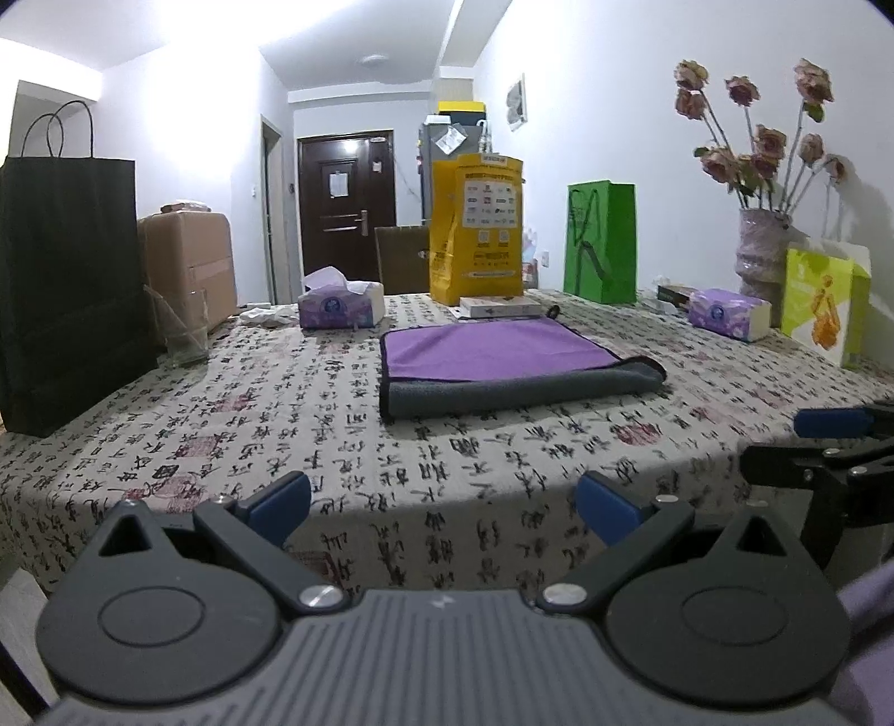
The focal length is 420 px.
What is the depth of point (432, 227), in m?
0.856
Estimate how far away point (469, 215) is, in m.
0.763
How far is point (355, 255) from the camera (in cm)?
472.1
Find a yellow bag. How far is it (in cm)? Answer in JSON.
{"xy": [478, 229], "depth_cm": 77.5}
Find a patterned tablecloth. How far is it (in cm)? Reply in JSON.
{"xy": [313, 436], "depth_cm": 33.6}
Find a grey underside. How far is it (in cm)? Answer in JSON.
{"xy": [503, 395], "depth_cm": 37.3}
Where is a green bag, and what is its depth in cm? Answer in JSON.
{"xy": [601, 240], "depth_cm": 81.7}
